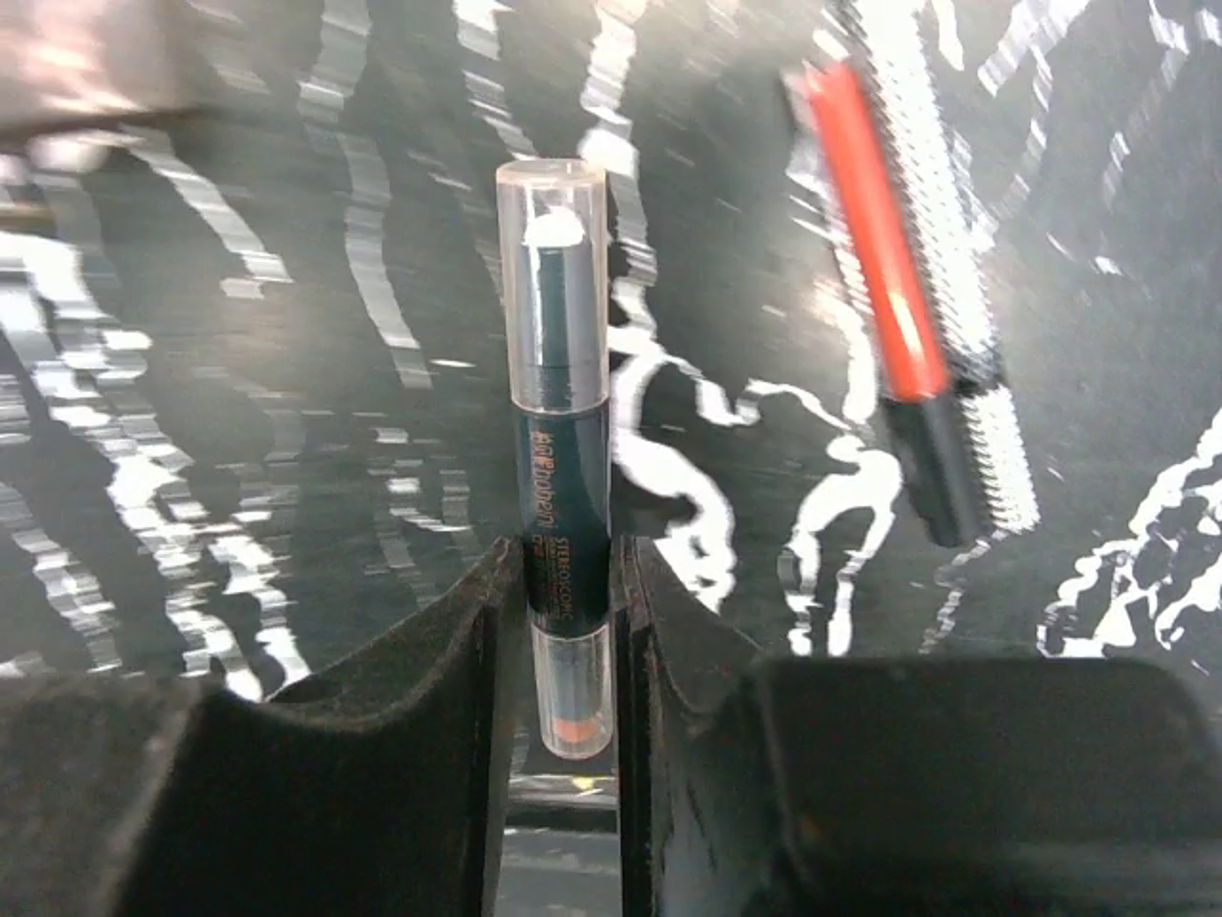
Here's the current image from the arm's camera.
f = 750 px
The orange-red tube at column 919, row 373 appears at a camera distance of 14.7 cm.
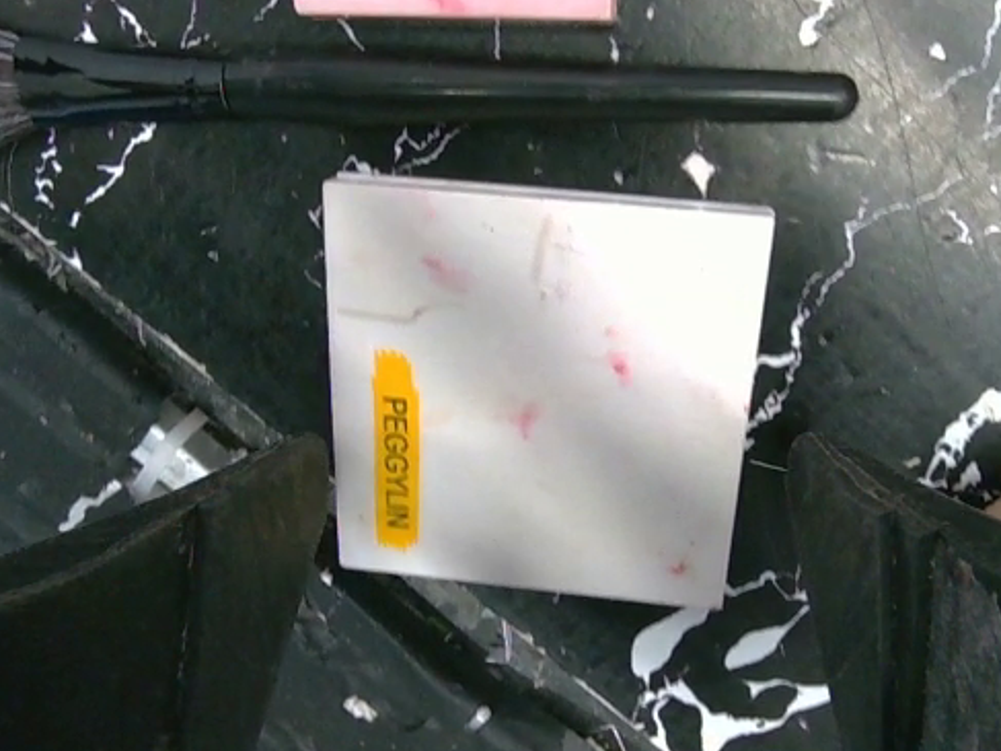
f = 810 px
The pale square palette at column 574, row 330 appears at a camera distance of 13.9 cm.
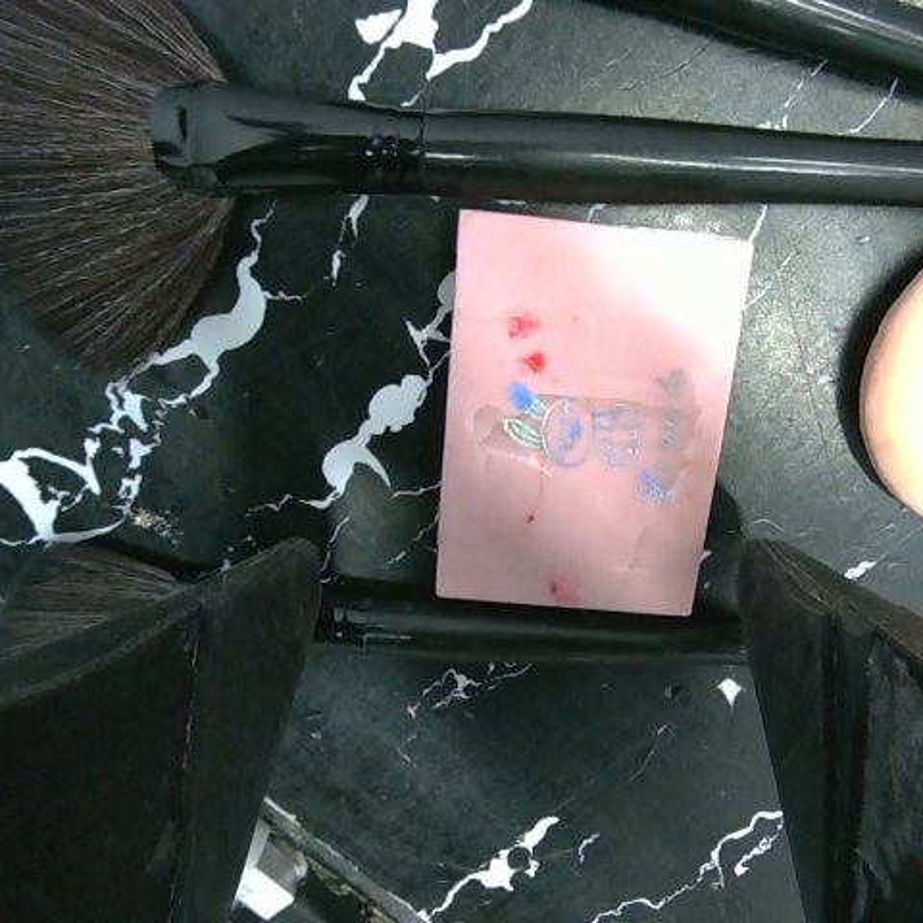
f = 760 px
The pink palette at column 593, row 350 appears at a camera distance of 13.6 cm.
